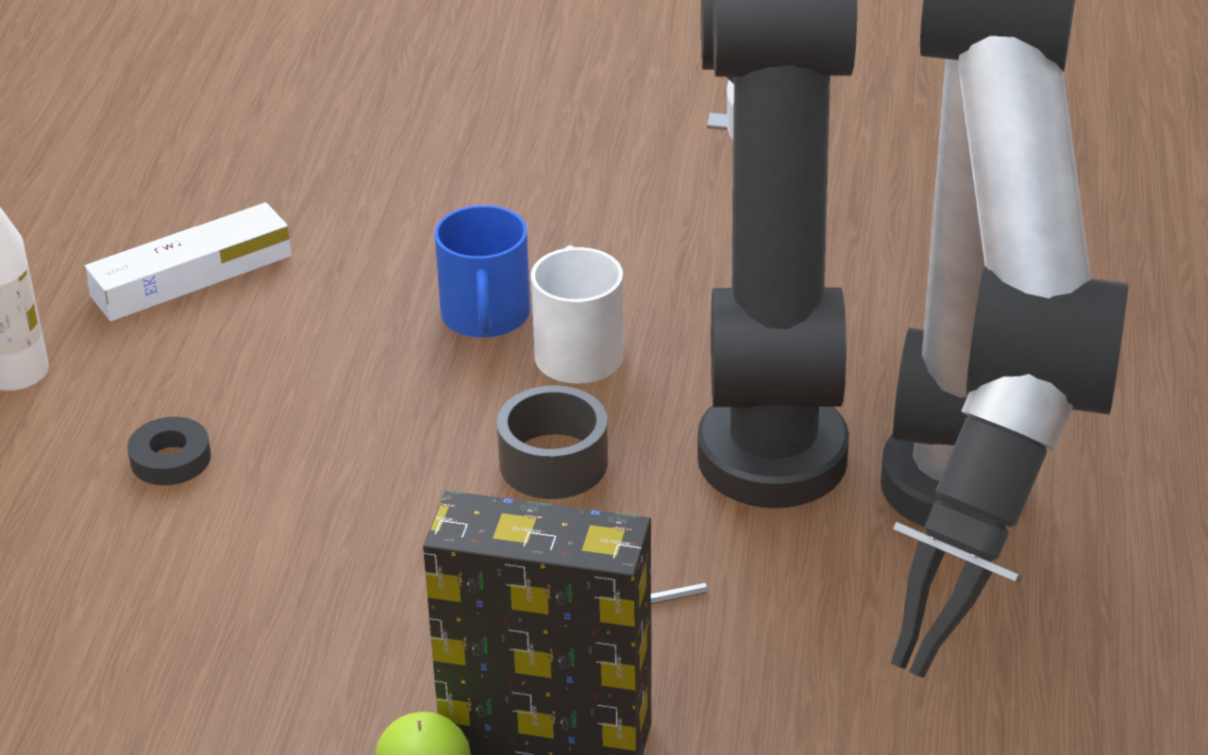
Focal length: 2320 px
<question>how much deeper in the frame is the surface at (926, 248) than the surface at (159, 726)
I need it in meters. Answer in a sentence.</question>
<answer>Relative to the surface at (159, 726), the surface at (926, 248) is further back by 0.47 m.</answer>
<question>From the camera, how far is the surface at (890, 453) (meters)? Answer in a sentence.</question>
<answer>The surface at (890, 453) appears at a camera distance of 1.95 m.</answer>
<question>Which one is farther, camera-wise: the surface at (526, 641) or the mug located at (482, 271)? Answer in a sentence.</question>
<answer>Given the surface at (526, 641) and the mug located at (482, 271), the farther one from the lens is the mug located at (482, 271).</answer>
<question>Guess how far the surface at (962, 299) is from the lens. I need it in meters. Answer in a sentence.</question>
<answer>The distance between the lens and the surface at (962, 299) is 1.78 m.</answer>
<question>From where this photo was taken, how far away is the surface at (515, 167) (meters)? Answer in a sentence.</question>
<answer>The range from the camera to the surface at (515, 167) is 2.36 m.</answer>
